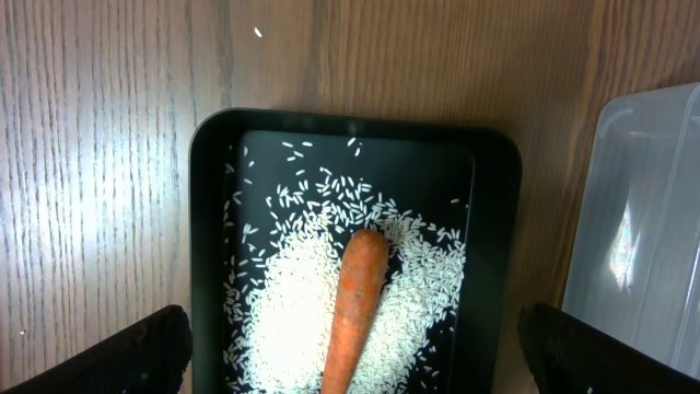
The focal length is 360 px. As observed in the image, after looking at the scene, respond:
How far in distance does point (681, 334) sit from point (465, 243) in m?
0.122

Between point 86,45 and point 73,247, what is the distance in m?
0.122

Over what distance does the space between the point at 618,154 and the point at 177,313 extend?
0.274 meters

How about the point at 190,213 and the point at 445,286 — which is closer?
the point at 190,213

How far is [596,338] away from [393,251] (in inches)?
6.96

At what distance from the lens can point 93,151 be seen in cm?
21.1

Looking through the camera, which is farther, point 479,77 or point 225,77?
point 479,77

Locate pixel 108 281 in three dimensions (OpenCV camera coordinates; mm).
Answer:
(-157, 54, 225)

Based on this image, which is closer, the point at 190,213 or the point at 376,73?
the point at 190,213

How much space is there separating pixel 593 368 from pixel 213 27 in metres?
0.234

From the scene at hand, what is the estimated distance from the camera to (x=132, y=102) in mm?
210

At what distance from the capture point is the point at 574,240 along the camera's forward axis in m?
0.269

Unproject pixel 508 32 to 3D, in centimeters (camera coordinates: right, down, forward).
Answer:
(10.4, -11.1, 23.7)

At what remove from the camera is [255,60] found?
0.709 feet

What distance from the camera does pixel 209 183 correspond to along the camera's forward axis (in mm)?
205

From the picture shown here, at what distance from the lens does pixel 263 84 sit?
0.718ft

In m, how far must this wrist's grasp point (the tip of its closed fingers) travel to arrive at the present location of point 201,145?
0.138

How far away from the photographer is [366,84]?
0.228m

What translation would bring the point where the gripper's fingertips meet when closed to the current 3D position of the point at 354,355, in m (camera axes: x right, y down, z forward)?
(0.002, 0.070, 0.138)

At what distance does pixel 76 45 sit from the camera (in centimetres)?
20.1

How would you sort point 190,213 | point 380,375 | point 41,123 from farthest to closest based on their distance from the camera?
1. point 380,375
2. point 41,123
3. point 190,213

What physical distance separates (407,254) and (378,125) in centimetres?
9.2

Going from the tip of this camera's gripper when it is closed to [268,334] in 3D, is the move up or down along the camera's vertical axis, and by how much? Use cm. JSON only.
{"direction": "down", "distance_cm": 6.0}

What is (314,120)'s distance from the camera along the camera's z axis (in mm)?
201

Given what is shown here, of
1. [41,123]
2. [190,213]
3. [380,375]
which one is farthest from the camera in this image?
[380,375]

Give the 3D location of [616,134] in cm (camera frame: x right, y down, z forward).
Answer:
(18.1, -4.4, 24.2)

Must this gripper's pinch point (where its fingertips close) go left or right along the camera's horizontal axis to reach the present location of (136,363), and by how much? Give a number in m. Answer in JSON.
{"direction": "left", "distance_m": 0.044}
